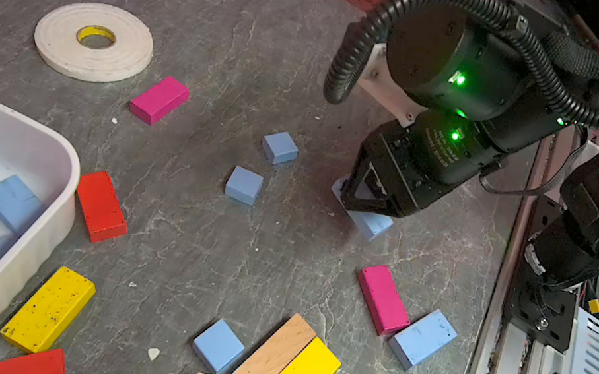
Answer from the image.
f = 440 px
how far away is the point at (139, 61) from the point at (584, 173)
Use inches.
19.2in
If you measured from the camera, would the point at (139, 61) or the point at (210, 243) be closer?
The point at (210, 243)
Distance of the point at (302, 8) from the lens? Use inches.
27.7in
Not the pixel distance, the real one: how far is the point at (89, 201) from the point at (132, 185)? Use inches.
1.8in
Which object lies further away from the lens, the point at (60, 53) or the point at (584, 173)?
The point at (60, 53)
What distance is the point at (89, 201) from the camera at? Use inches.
15.7in
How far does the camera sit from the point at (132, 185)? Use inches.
17.2in
